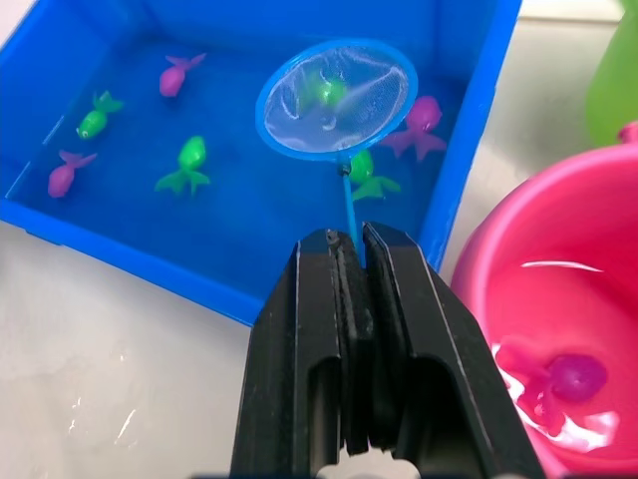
(1) Could you figure out which of pixel <361, 330> and pixel <466, 116> is farther away? Reply in plain English.
Solution: Pixel <466, 116> is deeper.
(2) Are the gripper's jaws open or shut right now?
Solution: Closed on a thin handle
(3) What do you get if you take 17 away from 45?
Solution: 28
(4) How far away does pixel <535, 297> sit from the point where this was shot? Reply in plain English.
Solution: That's 7.3 inches.
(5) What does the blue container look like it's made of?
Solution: Plastic
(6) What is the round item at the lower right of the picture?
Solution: It is a bright pink bucket or bowl.
(7) Tell me: the green fish seen at <321, 90> or the pink fish seen at <557, 384>, which is nearer the camera? Reply in plain English.
Solution: The pink fish is closer.
